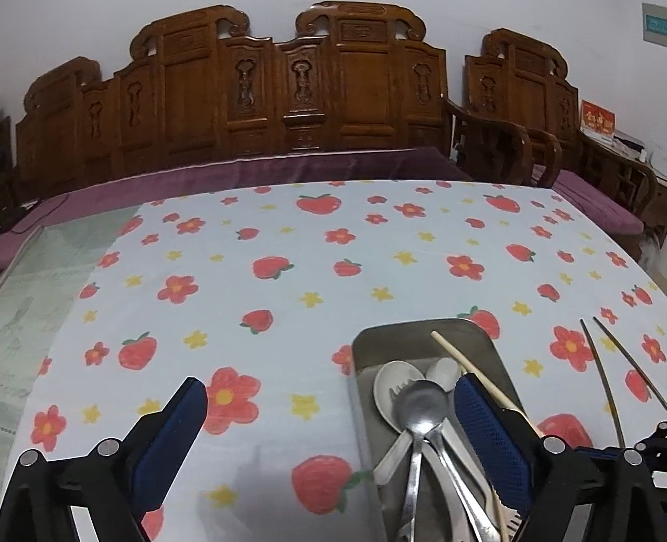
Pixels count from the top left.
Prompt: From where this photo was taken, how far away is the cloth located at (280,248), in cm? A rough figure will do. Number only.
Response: 45

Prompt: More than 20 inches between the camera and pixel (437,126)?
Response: yes

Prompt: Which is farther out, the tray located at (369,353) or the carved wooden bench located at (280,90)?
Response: carved wooden bench

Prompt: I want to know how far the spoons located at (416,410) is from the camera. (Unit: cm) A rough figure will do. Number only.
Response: 23

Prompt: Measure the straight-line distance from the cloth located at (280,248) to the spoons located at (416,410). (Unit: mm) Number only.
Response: 301

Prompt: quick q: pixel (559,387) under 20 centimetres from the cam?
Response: no

